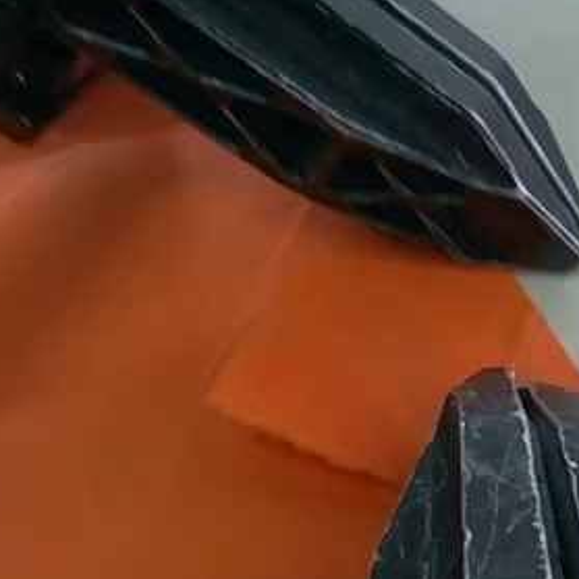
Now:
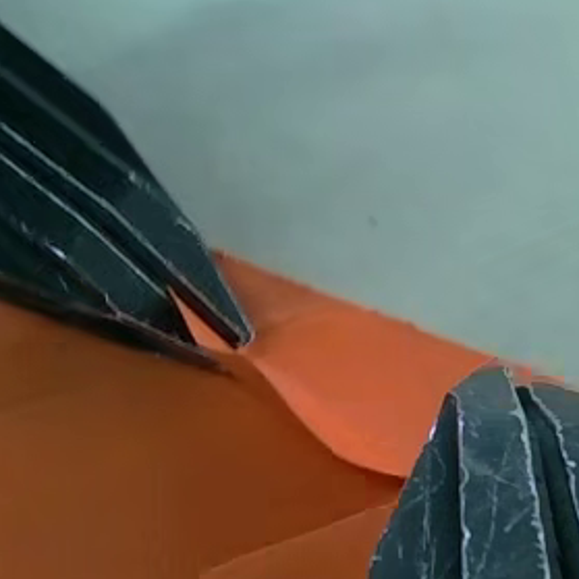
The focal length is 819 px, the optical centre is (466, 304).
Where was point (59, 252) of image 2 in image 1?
moved
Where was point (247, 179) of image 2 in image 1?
hidden
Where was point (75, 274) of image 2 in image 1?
moved
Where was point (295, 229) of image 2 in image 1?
hidden
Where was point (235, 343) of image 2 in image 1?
moved
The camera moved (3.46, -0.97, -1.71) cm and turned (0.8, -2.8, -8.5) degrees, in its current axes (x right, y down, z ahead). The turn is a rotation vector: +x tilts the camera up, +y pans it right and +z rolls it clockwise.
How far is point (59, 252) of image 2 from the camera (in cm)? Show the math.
Match in image 1: it moved, so can't triangulate
Depth by eye ≈ 12.4 cm
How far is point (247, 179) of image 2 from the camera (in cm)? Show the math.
Match in image 1: hidden, so can't triangulate
Depth by eye ≈ 15.3 cm
